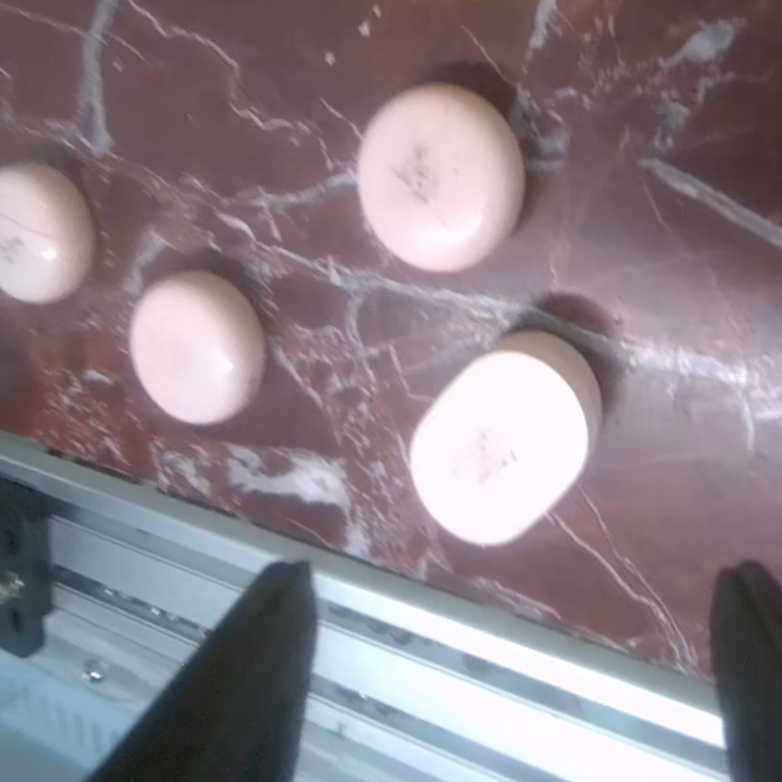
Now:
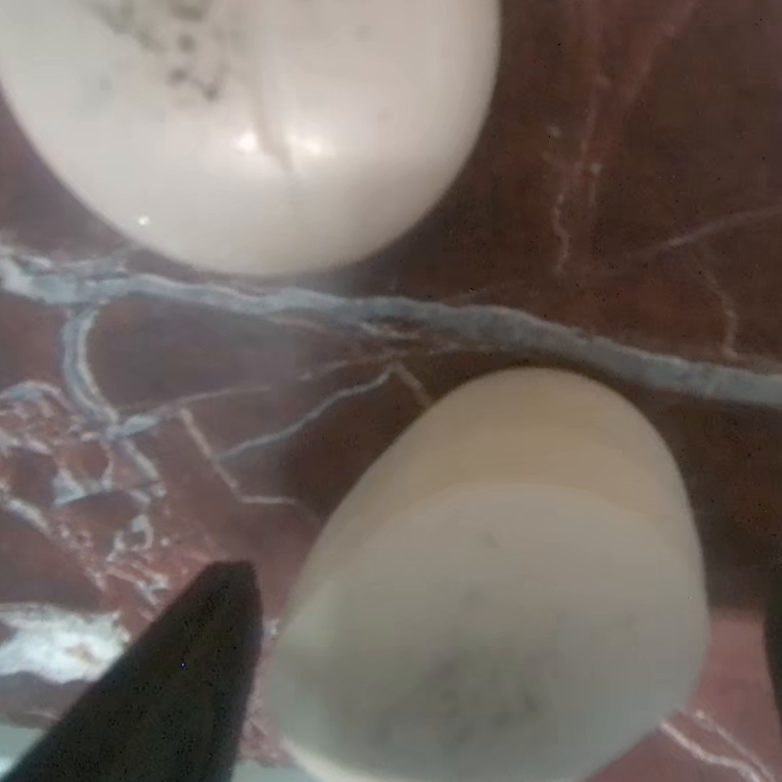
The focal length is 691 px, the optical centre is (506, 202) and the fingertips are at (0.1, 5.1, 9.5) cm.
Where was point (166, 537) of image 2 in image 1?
[372, 415]
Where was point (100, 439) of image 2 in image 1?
[353, 358]
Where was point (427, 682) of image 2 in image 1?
[474, 443]
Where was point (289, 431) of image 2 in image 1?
[433, 362]
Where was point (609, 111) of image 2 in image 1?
[572, 221]
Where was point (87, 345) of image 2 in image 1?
[357, 311]
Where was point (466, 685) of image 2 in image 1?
[490, 445]
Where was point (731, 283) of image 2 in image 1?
[624, 301]
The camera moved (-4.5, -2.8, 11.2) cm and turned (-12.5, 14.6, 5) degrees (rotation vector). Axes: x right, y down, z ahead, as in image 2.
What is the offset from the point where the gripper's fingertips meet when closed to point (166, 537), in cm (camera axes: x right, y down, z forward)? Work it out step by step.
In image 1: (372, 415)
Lens distortion: small
Without the rotation = (372, 415) rotated by (12.5, -14.6, -5) degrees = (200, 287)
Parallax in y = 287 - 537 = -250 px
Pixels from centre = 287 - 202 = 85 px
Depth = (focal length · move down - pixels from centre · move ahead) / parallax = (691 · (-2.8) - 85 · 11.2) / (-250) = (-1934.8 - 952) / (-250) = -2886.8 / (-250) = 11.5 cm
Right of the camera ≈ -5.7 cm
Down from the camera ≈ 5.2 cm
Offset = (right, down, depth) - fingertips = (-5.7, 5.2, 11.5) - (0.1, 5.1, 9.5) = (-5.8, 0.1, 2.0) cm
Would the fingertips close on that exact spot? no
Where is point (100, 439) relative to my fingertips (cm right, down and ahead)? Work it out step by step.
In image 1: (353, 358)
Lens distortion: small
Without the rotation = (353, 358) rotated by (12.5, -14.6, -5) degrees = (169, 233)
Parallax in y = 233 - 439 = -206 px
Pixels from centre = 233 - 202 = 31 px
Depth = (focal length · move down - pixels from centre · move ahead) / parallax = (691 · (-2.8) - 31 · 11.2) / (-206) = (-1934.8 - 347.2) / (-206) = -2282 / (-206) = 11.1 cm
Right of the camera ≈ -6.5 cm
Down from the camera ≈ 3.6 cm
Offset = (right, down, depth) - fingertips = (-6.5, 3.6, 11.1) - (0.1, 5.1, 9.5) = (-6.6, -1.5, 1.6) cm
Would the fingertips close on that exact spot? no
